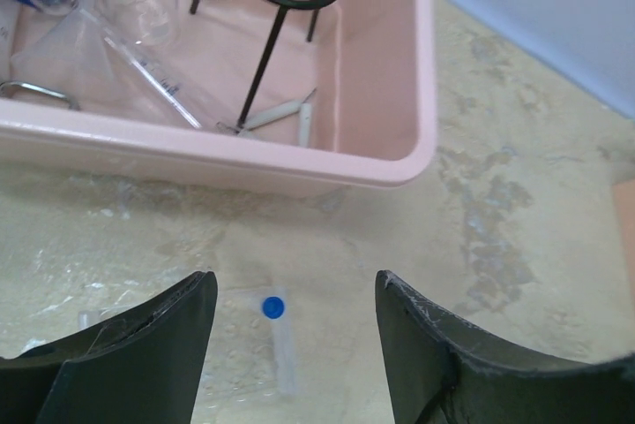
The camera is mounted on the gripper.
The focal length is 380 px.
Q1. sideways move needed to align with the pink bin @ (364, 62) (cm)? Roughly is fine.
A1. Compared with the fingertips, the pink bin @ (364, 62) sits off to the side by 4 cm to the right.

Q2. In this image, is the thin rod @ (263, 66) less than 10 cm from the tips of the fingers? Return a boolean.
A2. False

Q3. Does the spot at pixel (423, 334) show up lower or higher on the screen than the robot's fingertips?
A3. In the picture, the spot at pixel (423, 334) appears lower than the robot's fingertips.

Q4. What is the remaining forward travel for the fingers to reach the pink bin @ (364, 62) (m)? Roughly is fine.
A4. The axial distance from the jaws to the pink bin @ (364, 62) is 0.19 m.

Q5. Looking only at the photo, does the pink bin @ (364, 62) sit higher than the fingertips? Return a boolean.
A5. True.

